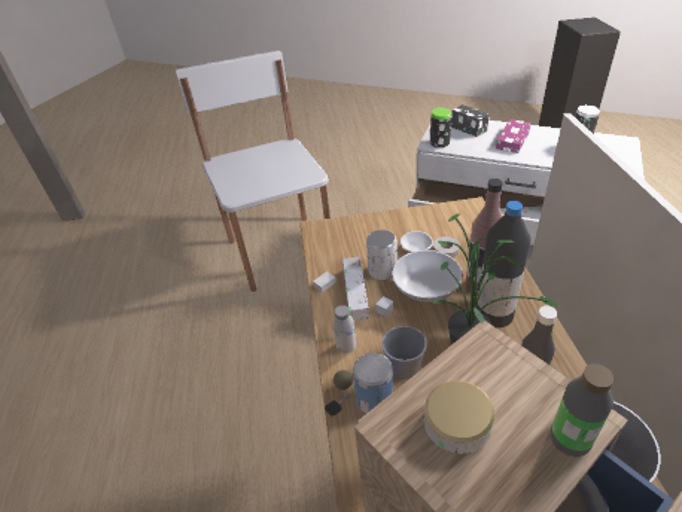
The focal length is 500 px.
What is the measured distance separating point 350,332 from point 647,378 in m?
0.748

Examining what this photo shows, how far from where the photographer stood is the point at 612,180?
1174 mm

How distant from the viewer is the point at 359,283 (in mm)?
1194

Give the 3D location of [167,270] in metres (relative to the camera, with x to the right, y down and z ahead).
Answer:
(-0.802, 0.068, 2.400)

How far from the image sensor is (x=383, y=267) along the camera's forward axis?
121.9 cm

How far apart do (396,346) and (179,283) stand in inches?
60.17

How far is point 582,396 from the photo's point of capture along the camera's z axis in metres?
0.507

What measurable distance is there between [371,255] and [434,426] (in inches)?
26.17

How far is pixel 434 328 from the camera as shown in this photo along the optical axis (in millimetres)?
1120

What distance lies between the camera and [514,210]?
92.3 centimetres

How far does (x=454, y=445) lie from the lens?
1.861 feet

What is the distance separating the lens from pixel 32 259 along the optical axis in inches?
100.03

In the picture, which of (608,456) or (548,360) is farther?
(548,360)

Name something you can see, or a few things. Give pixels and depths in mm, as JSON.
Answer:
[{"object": "box", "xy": [355, 289], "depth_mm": 1180}, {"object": "bottle", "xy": [505, 270], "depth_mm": 986}, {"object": "can", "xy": [373, 380], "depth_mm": 900}]

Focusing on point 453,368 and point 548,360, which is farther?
point 548,360

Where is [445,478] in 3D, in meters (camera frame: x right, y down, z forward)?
(0.122, 0.258, 0.562)

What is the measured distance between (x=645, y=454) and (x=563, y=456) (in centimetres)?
36.2
